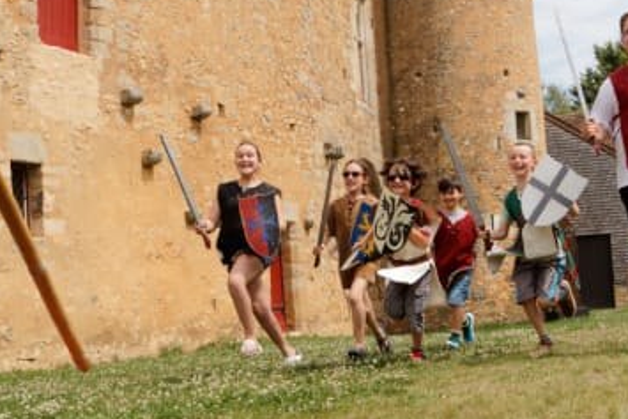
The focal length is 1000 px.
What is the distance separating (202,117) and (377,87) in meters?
8.96

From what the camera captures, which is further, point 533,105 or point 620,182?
point 533,105

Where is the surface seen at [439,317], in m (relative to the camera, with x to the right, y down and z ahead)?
(3.34, 2.86, 26.59)

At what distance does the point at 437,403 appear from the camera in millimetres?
4744

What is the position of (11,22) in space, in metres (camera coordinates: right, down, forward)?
(-3.64, -2.26, 12.06)

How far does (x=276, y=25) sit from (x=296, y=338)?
569cm

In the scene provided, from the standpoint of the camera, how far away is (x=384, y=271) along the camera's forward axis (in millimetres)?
8553

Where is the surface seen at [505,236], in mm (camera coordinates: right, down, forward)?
(1667, 230, 8709)

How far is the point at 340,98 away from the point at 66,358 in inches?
398

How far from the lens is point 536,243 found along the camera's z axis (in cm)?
843

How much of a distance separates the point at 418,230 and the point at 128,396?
127 inches

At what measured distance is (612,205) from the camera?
95.8 ft

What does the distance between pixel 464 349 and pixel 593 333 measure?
1718 millimetres

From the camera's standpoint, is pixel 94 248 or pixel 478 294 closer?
pixel 94 248

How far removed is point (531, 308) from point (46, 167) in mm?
6693

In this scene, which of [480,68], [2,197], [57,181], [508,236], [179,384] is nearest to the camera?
[2,197]

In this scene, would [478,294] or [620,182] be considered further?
[478,294]

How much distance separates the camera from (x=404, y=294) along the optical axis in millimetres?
8712

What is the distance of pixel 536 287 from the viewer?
845cm

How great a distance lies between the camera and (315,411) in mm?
4887

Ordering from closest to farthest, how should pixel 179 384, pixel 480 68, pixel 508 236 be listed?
1. pixel 179 384
2. pixel 508 236
3. pixel 480 68

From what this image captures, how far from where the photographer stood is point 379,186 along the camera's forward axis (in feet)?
75.3

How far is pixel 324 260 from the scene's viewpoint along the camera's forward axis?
65.5ft
